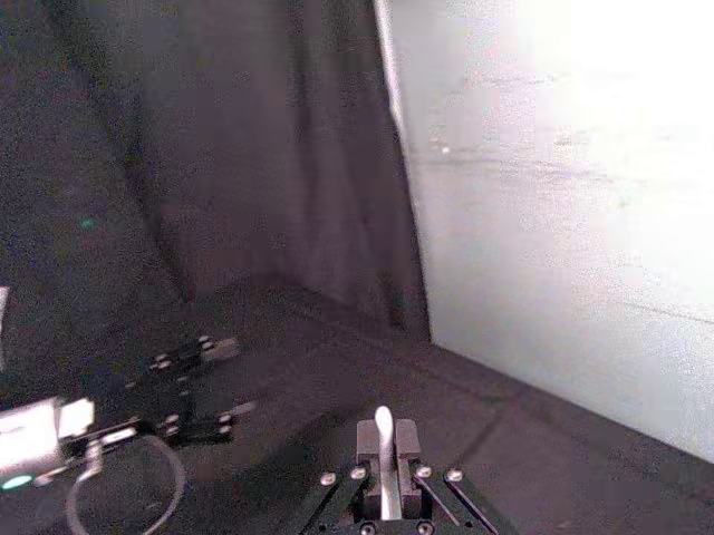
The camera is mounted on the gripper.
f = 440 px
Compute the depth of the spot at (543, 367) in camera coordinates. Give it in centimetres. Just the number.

83.6

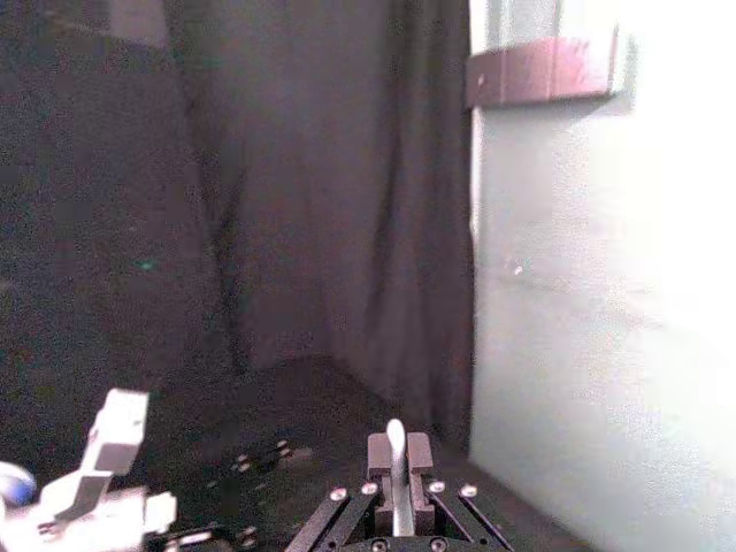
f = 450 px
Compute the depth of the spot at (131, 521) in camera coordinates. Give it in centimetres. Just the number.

36.2

